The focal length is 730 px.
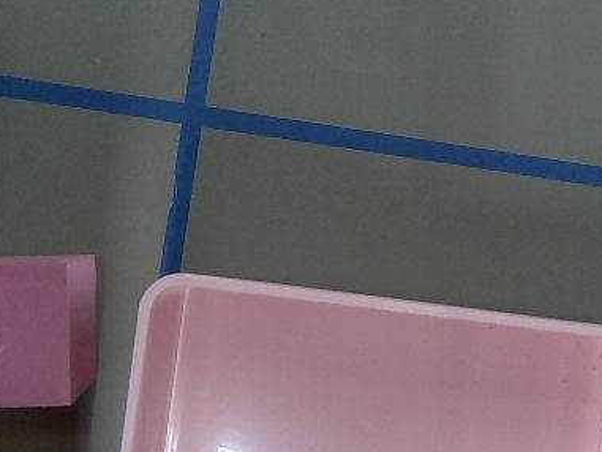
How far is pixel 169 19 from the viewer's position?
360 millimetres

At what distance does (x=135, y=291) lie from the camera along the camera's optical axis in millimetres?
362

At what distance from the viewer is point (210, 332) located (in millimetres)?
365

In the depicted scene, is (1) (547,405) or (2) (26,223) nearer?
(2) (26,223)

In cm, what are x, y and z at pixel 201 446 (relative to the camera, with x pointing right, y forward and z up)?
(-5.1, 36.7, -11.2)

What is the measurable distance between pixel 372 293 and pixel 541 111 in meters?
0.127

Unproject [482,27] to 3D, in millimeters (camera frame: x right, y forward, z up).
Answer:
(92, 376, 101)

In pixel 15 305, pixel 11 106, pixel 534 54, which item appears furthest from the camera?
pixel 534 54

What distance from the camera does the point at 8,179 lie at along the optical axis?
354mm

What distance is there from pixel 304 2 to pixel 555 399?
0.241m

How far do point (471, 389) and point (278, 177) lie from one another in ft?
0.485

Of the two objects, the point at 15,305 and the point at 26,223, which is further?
the point at 26,223

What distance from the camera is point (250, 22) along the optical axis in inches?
14.34

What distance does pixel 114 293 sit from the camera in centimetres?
36.1

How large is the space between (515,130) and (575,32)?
0.059 metres

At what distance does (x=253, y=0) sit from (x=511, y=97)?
0.140 metres

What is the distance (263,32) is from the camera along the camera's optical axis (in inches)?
14.37

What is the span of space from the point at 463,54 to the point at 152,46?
0.157 m

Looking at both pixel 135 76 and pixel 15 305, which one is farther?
pixel 135 76

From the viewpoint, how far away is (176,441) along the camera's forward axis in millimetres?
365

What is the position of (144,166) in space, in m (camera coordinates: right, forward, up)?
(-0.078, 0.361, 0.030)

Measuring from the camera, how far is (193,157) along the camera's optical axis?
364 mm

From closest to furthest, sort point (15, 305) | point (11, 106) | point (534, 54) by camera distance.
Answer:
point (15, 305) < point (11, 106) < point (534, 54)
